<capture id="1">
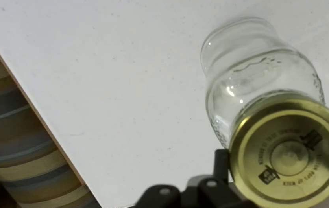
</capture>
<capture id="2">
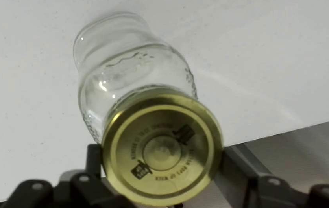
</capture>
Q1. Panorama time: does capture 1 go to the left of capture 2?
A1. yes

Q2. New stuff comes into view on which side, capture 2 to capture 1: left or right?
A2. left

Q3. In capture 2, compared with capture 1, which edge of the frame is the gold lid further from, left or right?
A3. right

